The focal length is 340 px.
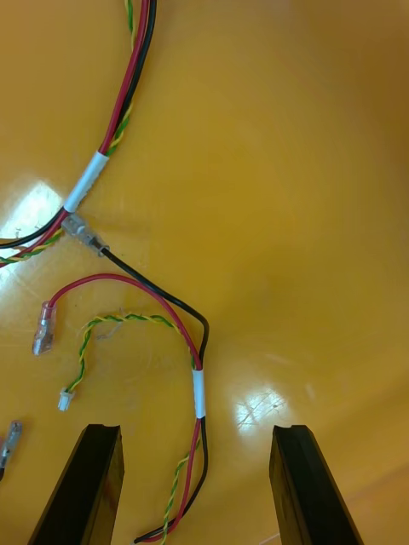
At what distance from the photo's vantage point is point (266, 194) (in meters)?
0.114

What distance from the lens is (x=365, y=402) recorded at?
141 millimetres

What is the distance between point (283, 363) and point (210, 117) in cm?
9.6

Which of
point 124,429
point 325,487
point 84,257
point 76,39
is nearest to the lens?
point 325,487

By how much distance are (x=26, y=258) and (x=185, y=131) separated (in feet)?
0.241

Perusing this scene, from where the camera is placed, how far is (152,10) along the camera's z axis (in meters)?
0.094

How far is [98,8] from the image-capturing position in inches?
3.85

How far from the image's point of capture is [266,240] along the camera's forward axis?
4.70 inches

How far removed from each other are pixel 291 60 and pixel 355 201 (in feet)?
0.160

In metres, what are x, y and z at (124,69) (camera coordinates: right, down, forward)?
(-0.022, -0.063, 0.103)

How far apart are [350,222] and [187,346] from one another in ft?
0.252

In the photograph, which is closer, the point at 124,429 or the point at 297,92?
the point at 297,92

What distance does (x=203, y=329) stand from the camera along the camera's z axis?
0.133m

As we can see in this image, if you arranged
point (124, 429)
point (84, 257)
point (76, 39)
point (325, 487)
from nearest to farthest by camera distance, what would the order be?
point (325, 487), point (76, 39), point (84, 257), point (124, 429)

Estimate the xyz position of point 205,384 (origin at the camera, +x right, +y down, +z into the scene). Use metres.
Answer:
(0.004, 0.047, 0.142)

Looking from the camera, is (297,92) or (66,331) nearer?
(297,92)

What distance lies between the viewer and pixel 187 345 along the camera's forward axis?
0.136 m

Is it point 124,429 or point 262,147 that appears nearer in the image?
point 262,147

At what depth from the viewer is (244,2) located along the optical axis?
96 millimetres

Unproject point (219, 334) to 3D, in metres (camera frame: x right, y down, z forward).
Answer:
(0.009, 0.025, 0.133)

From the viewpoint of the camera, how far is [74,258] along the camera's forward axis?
12.5cm

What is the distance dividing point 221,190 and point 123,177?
0.110 feet

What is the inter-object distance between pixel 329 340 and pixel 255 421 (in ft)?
0.164
